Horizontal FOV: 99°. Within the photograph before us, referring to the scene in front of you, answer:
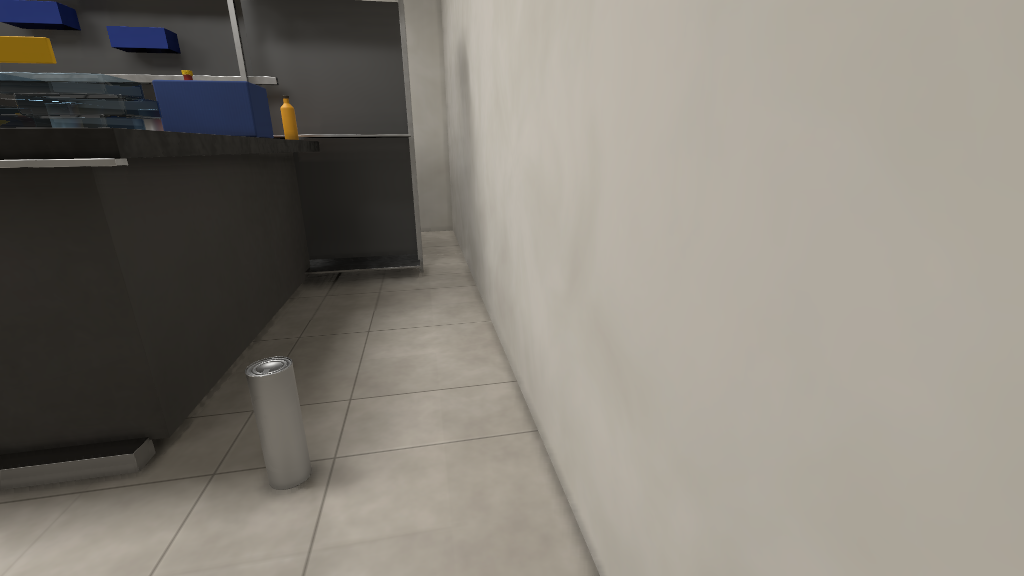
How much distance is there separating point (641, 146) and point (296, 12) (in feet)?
9.369

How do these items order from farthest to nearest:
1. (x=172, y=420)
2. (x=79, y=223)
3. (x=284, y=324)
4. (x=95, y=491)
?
(x=284, y=324), (x=172, y=420), (x=95, y=491), (x=79, y=223)

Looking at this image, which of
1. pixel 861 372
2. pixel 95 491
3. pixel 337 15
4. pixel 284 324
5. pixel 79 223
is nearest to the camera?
pixel 861 372

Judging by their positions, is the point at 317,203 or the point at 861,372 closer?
the point at 861,372

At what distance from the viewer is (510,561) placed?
0.910 metres

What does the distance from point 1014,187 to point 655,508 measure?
545mm

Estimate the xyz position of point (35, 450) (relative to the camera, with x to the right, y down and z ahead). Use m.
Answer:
(-1.265, 0.431, 1.172)

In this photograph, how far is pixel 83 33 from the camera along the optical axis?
285.9cm

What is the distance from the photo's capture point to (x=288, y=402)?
1.062 metres

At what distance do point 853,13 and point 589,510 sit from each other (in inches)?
35.09

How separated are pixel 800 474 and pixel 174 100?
2119mm

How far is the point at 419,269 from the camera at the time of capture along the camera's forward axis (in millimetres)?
3020

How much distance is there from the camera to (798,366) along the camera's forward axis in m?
0.363

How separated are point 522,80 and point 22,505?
5.379 feet

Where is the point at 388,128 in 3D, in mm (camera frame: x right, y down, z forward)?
(-805, -1040, 2881)

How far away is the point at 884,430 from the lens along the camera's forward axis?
0.297m

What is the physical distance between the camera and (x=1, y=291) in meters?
1.050

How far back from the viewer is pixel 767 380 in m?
0.398

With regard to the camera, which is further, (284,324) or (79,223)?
(284,324)

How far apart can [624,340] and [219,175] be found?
1677 mm

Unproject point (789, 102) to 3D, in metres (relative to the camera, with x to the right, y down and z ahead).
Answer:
(0.222, -0.148, 0.353)

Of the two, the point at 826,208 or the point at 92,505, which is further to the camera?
the point at 92,505

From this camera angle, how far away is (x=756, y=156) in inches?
15.41
